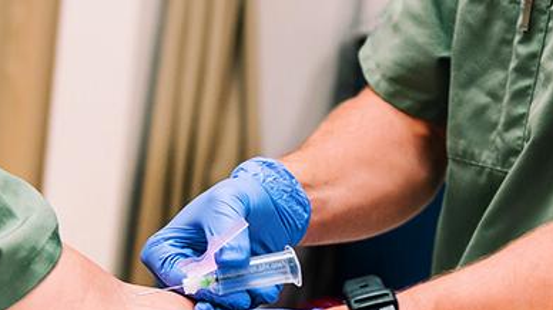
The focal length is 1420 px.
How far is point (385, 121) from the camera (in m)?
0.98
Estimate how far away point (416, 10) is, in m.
0.95
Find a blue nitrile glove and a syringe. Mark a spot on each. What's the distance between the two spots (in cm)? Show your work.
Blue nitrile glove: at (225, 214), depth ~ 82.5 cm
Syringe: at (245, 275), depth ~ 78.8 cm
Offset across the image ~ 3.7 cm
Depth offset = 82.5 - 78.8 = 3.7 cm
Total distance = sqrt(offset across the image**2 + depth offset**2) = sqrt(3.7**2 + 3.7**2) = 5.2 cm
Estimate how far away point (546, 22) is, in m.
0.86
